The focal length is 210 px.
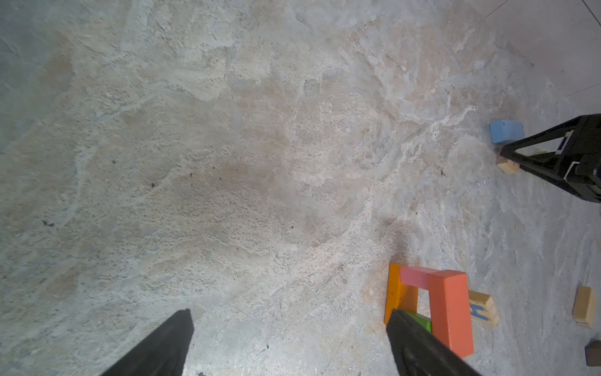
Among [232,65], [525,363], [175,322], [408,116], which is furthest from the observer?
[525,363]

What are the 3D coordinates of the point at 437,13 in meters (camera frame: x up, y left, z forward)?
(0.245, -0.207, 0.297)

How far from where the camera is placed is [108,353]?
13.3 cm

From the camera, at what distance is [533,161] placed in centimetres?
27.5

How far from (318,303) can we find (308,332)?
0.92 inches

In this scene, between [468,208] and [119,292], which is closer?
[119,292]

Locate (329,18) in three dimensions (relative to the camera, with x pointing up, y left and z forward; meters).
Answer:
(0.181, -0.042, 0.224)

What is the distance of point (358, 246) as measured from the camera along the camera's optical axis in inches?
8.35

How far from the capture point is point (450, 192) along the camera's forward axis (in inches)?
10.79

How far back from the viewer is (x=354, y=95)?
0.227 m

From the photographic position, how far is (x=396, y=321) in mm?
87

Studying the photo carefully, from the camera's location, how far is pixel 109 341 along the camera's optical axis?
13.3cm

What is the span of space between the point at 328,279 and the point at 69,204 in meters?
0.197

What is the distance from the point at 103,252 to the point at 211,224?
0.067m

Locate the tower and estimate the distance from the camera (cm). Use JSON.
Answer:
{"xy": [432, 299], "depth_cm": 17.4}

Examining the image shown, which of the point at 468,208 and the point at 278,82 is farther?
the point at 468,208

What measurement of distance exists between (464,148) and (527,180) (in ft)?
0.549

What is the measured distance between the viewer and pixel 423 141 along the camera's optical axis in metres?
0.263
